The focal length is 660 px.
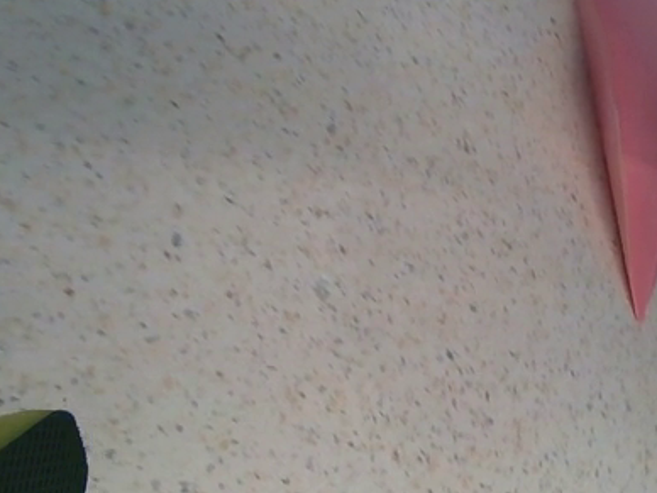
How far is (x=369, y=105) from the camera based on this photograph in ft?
1.00

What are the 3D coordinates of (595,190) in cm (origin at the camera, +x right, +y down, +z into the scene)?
(15.5, -3.2, 37.0)

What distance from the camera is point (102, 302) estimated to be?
242 millimetres

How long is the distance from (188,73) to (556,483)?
26.2cm

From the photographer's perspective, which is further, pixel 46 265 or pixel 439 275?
pixel 439 275

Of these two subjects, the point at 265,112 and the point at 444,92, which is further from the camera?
the point at 444,92

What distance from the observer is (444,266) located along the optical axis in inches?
12.35

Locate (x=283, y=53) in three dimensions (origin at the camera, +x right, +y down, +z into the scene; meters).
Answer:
(-0.019, -0.085, 0.287)

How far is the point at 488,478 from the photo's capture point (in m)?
0.31

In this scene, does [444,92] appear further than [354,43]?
Yes

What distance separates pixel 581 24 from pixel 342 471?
28.6 centimetres

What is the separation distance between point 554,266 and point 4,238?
0.26 meters

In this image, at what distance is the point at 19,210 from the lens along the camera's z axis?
234mm

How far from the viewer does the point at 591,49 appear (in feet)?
1.22

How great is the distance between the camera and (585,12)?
1.216 feet

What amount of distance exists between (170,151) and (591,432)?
10.12 inches

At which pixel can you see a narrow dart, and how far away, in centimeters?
[645,121], 35.9 centimeters

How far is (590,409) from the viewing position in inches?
13.63
